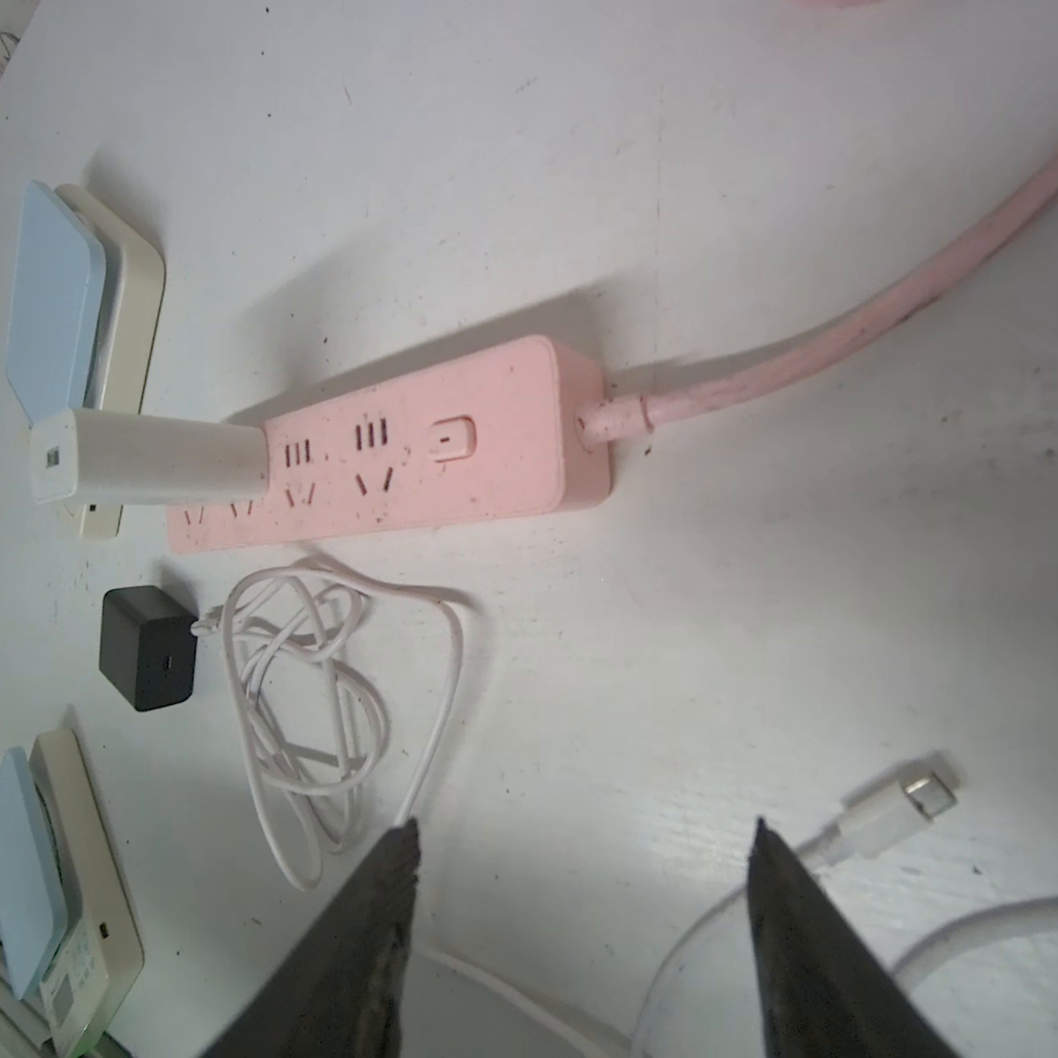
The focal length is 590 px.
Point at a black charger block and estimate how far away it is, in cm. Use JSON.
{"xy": [147, 644], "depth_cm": 30.4}
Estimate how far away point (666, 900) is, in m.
0.167
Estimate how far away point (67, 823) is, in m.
0.395
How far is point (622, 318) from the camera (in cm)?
17.1
